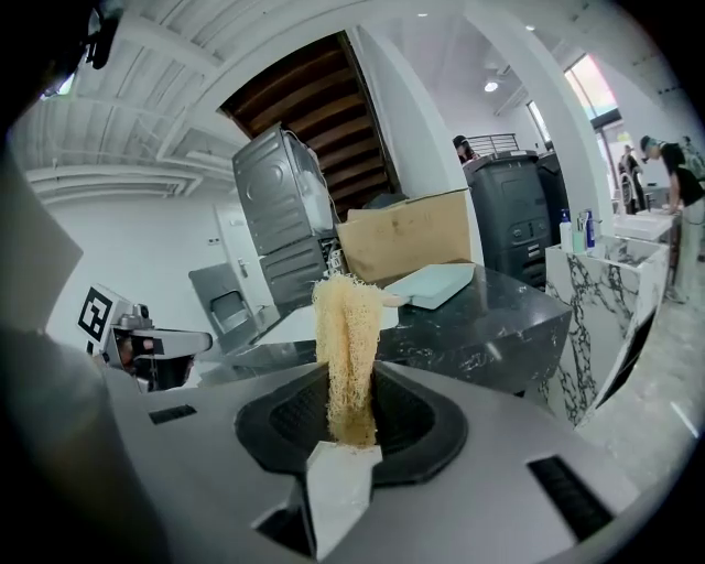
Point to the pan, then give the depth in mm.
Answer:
[432,283], 364 mm

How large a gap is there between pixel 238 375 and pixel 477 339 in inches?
17.15

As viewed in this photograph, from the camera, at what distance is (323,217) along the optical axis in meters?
1.092

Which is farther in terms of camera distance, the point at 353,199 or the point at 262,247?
the point at 353,199

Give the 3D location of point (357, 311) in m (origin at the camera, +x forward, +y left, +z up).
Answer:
(0.103, -0.002, -0.019)

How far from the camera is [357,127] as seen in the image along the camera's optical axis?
145.8 cm

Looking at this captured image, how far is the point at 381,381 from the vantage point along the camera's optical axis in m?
0.087

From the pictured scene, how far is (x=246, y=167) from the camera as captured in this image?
945mm

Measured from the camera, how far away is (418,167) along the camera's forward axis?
1132 mm

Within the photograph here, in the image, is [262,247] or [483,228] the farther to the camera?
[262,247]

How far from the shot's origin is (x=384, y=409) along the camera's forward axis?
0.084 m

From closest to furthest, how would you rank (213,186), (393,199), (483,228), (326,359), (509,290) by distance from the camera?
(326,359) → (509,290) → (483,228) → (393,199) → (213,186)

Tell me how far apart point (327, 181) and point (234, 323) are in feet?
7.827

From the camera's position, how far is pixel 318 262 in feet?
3.400

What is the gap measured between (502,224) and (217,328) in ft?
9.669

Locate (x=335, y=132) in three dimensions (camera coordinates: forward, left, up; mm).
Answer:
(1514, 223, 1690)

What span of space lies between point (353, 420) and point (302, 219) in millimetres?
1065

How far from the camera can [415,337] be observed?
0.257 m
